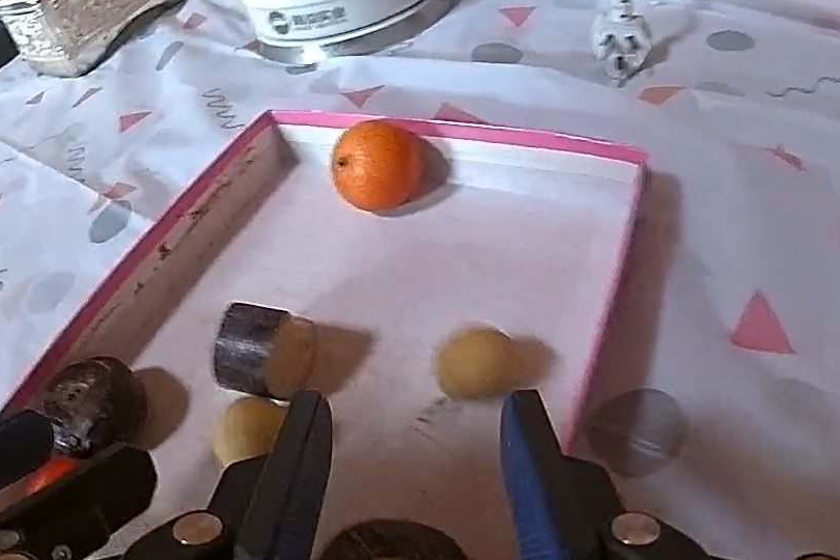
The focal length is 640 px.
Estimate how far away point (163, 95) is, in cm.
42.4
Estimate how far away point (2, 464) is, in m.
0.144
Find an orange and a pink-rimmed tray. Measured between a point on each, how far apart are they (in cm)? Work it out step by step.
Orange: pixel (373, 161), depth ≈ 25.9 cm
Pink-rimmed tray: pixel (518, 235), depth ≈ 25.5 cm
Offset in the image plane ≈ 6.6 cm
Depth offset = 25.9 − 25.5 = 0.4 cm
Total distance = √(offset in the image plane² + depth offset²) = √(6.6² + 0.4²) = 6.6 cm
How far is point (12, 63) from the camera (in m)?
0.628
